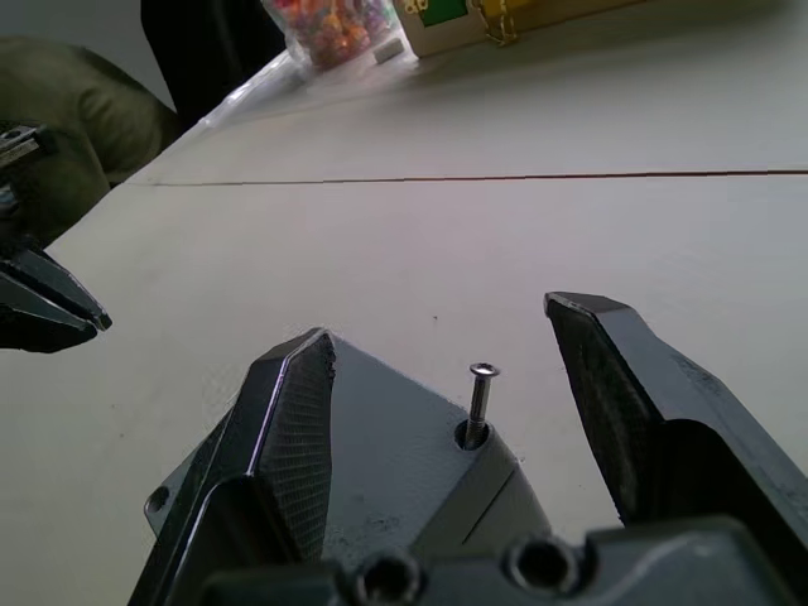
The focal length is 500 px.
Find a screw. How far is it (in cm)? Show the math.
Location: (484, 371)
Opposite edges: (478, 445), (485, 362)
Size in the image = √((485 − 478)² + (445 − 362)²) = 83 px
Actual size ≈ 1.6 cm
Depth = focal length × actual size ÷ size in the image = 500 × 1.6 ÷ 83 = 9.6 cm
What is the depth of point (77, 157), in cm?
80.5
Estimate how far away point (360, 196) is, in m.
0.31
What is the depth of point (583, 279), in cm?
18.5
